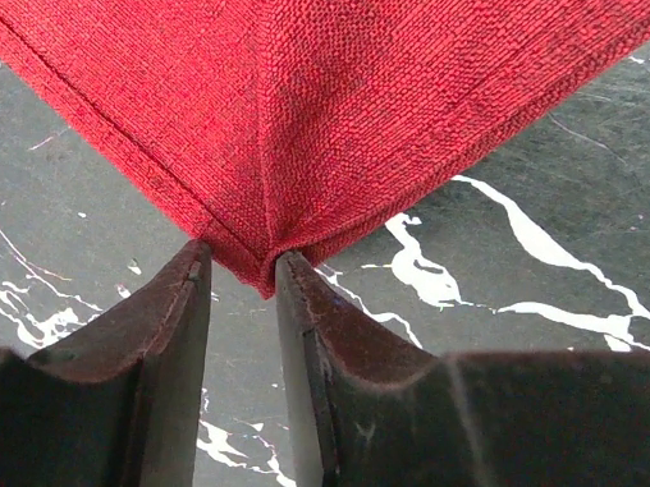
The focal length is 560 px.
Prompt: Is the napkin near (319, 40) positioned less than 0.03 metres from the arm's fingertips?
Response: No.

